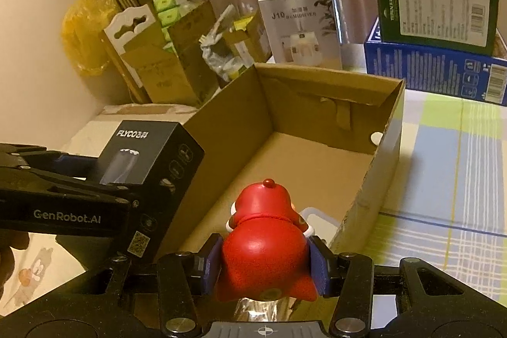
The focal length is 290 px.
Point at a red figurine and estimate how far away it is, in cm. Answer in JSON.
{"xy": [266, 258], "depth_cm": 11.6}
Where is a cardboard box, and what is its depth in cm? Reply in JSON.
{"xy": [432, 1], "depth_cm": 32.7}
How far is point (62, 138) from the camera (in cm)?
130.0
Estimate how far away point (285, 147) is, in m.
0.44
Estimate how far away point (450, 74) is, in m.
0.40
